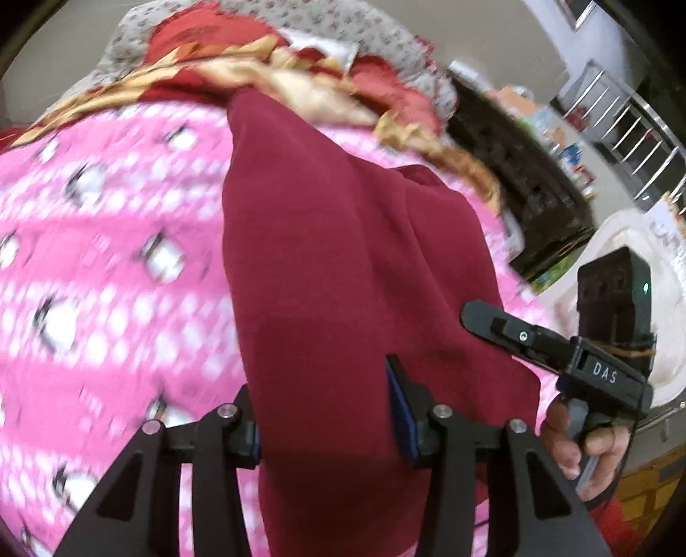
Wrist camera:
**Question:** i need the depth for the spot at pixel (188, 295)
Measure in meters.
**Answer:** 0.192 m

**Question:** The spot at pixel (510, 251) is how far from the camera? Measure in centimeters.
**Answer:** 73.2 cm

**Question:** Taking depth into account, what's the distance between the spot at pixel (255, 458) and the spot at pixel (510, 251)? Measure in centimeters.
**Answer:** 93.6 cm

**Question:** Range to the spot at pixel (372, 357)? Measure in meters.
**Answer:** 0.095 m

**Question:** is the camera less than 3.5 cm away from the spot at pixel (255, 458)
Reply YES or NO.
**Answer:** NO

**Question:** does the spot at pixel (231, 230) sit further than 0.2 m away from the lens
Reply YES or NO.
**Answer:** NO

